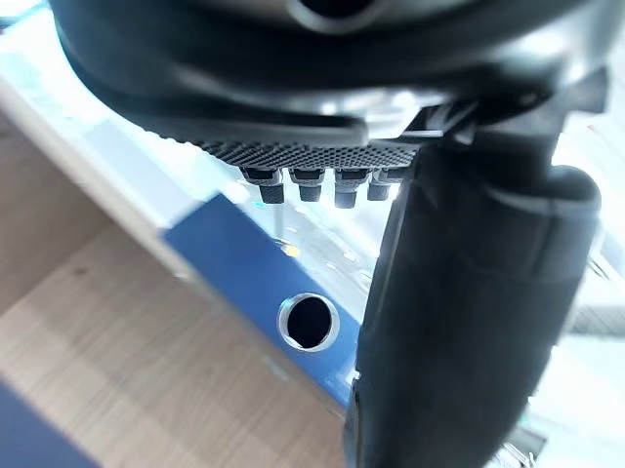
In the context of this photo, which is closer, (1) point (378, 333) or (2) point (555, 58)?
(2) point (555, 58)

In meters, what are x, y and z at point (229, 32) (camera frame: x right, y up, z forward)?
(-0.013, 0.029, 0.039)

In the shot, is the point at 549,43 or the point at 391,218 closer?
the point at 549,43

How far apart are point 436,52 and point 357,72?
0.035ft

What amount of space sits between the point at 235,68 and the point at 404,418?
0.231ft

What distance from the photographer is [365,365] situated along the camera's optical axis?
6.8 centimetres

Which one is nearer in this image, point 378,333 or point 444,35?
point 444,35

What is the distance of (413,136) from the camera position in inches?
2.19

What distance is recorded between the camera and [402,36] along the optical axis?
38 mm

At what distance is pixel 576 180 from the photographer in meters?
0.044

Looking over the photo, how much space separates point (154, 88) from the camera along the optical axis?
0.151 feet

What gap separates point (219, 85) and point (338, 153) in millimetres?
31

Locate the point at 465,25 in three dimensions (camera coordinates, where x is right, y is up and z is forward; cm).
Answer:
(1.8, 2.8, 3.7)

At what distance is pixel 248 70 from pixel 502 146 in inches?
1.62

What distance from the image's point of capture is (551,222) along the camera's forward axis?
44 millimetres

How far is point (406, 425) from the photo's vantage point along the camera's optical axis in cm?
6.1

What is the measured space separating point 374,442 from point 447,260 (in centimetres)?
4.6

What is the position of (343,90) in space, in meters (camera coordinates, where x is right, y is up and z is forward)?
(0.003, 0.024, 0.044)

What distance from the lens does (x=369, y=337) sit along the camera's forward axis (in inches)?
2.64

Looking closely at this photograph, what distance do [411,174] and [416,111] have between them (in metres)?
0.012

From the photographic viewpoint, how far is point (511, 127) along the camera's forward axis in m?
0.046
